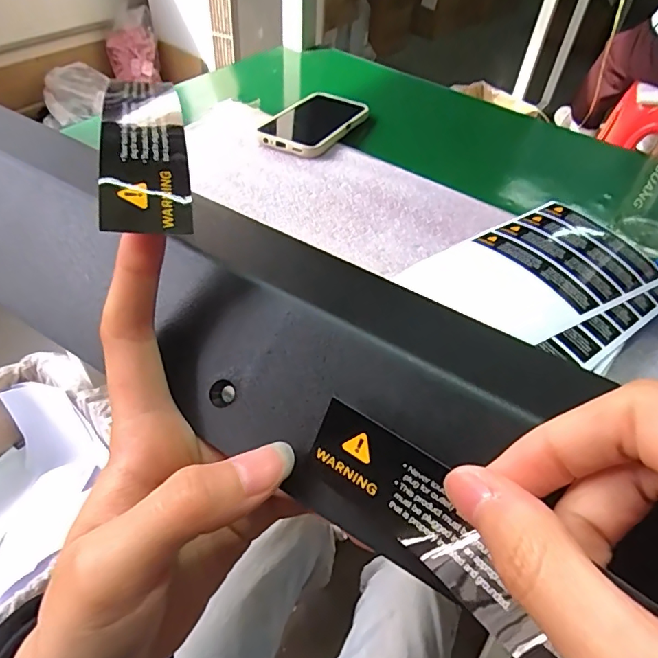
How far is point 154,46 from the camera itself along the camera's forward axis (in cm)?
174.3

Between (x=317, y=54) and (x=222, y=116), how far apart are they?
269mm

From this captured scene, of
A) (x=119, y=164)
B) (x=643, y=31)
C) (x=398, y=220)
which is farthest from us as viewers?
(x=643, y=31)

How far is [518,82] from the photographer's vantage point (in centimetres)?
183.2

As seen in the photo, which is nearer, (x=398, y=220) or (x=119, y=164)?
(x=119, y=164)

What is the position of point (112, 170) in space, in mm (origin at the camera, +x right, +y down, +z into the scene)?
(-65, -47, 147)

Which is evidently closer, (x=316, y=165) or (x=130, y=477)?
(x=130, y=477)

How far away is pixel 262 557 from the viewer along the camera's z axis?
1.703ft

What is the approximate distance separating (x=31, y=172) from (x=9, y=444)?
2.696 feet

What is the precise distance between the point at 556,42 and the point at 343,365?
2433 mm

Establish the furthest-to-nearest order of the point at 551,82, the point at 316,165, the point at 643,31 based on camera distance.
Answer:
the point at 551,82 > the point at 643,31 > the point at 316,165

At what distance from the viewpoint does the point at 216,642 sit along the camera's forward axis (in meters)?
0.451

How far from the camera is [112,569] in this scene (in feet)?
0.399

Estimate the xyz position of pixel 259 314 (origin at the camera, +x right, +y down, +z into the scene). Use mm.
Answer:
(-22, -4, 155)

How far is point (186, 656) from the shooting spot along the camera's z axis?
0.431 meters

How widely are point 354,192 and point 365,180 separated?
2.2 cm

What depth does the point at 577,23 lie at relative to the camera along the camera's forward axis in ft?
6.580

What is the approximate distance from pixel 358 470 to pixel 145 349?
72 millimetres

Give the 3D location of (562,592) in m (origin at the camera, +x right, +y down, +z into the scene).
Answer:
(0.041, 0.047, 0.087)

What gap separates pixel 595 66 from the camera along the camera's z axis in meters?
1.643

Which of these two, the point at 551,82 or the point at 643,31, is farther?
the point at 551,82

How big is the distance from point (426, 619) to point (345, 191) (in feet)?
1.439

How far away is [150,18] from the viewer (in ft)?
5.563
